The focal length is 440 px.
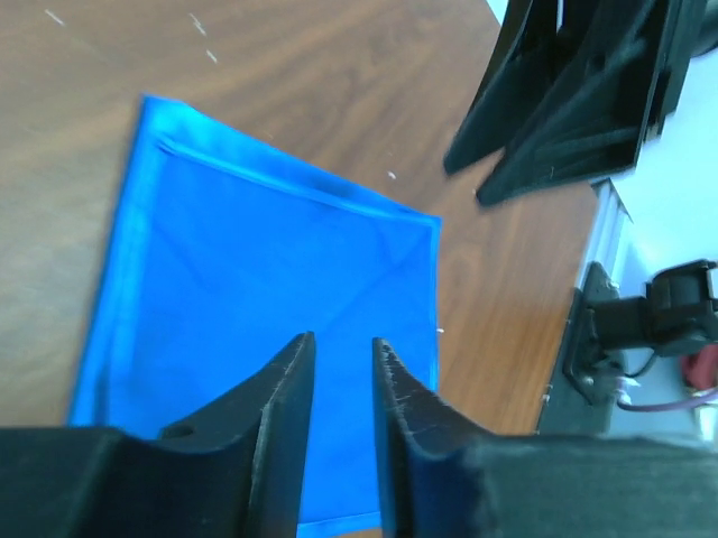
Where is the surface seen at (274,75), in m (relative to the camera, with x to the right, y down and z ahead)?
(-0.068, -0.147, 0.323)

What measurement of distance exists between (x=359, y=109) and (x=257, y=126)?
108mm

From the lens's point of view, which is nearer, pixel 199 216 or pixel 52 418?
pixel 52 418

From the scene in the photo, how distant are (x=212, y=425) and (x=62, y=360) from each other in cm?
17.5

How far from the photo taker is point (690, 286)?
0.45m

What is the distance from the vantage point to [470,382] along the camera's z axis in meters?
0.39

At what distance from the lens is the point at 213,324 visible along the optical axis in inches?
9.87

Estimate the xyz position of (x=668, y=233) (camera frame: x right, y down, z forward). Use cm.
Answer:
(51.2, -6.6, 73.4)

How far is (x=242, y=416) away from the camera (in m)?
0.08

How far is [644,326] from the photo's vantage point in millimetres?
491

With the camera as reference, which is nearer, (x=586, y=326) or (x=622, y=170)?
(x=622, y=170)

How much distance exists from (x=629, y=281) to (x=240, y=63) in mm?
676

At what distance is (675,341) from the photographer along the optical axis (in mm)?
454

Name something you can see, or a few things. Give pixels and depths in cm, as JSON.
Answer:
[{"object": "napkin", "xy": [269, 291], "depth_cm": 27.8}]

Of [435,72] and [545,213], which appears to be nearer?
[435,72]

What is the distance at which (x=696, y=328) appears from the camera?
0.44m

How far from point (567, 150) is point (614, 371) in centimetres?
43.8

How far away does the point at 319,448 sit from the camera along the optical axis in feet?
0.91
